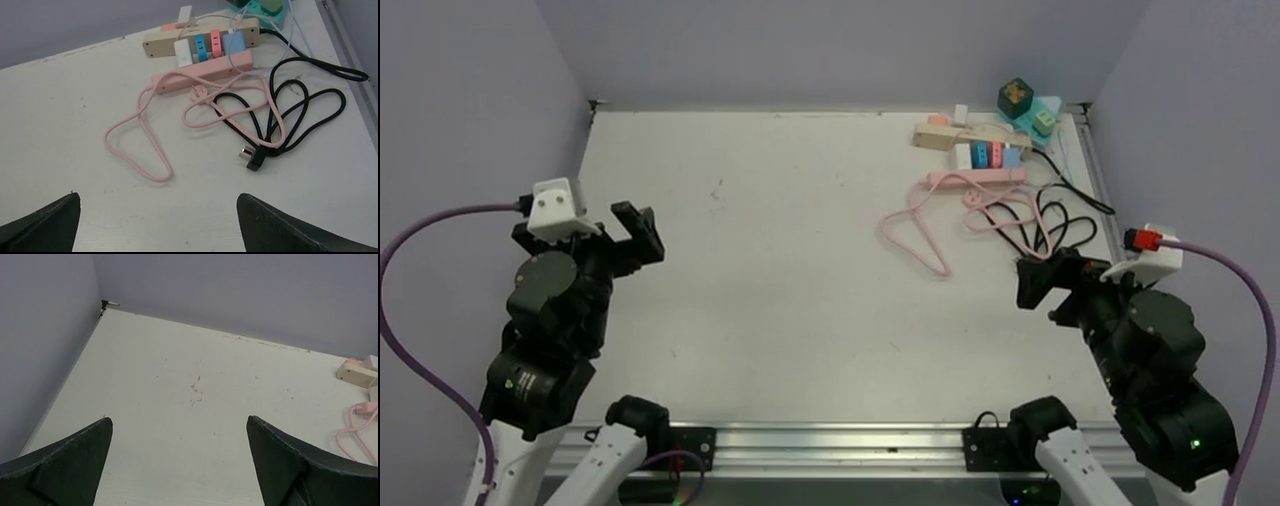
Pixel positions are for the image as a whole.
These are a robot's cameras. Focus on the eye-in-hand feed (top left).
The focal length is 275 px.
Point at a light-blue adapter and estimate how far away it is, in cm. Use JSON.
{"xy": [235, 41], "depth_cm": 51.9}
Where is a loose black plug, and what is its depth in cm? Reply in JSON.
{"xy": [254, 159], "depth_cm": 43.8}
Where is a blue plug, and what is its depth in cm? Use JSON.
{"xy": [200, 47], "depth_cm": 53.6}
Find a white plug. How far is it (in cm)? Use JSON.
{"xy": [182, 52], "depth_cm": 54.3}
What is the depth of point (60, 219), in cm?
11.8
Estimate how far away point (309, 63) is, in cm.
51.9
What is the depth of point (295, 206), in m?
0.420
